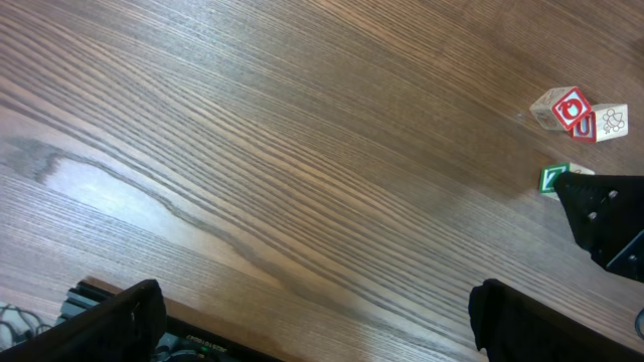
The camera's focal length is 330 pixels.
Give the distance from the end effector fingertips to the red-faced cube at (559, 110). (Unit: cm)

Approximately 31.4 cm

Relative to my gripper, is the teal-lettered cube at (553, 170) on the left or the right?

Right

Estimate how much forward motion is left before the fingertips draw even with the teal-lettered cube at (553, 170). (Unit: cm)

Approximately 23.3 cm

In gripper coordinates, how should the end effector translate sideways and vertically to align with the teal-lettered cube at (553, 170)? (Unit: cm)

23.7 cm to the right / 6.3 cm down

